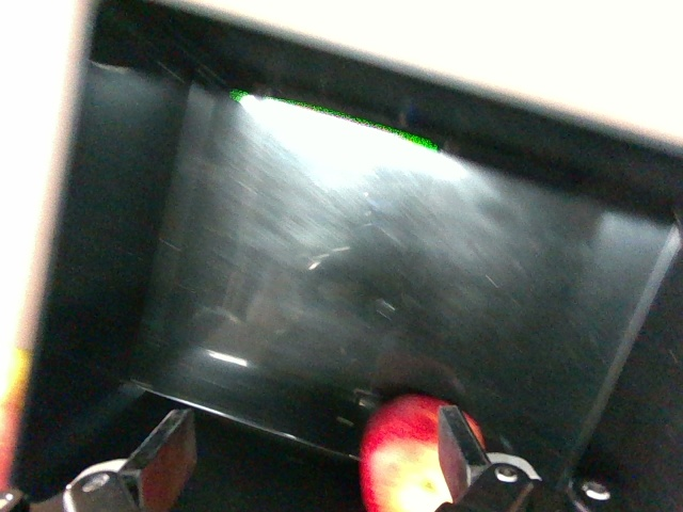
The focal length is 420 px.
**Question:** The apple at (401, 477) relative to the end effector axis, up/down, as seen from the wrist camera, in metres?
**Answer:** The gripper's vertical error to the apple at (401, 477), expressed in its own frame, is 0.063 m down.

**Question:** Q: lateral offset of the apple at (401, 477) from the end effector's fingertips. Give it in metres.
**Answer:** With respect to the gripper tips, the lateral displacement of the apple at (401, 477) is 0.042 m right.

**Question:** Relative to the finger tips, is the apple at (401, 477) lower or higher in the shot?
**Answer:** The apple at (401, 477) is lower in the shot.

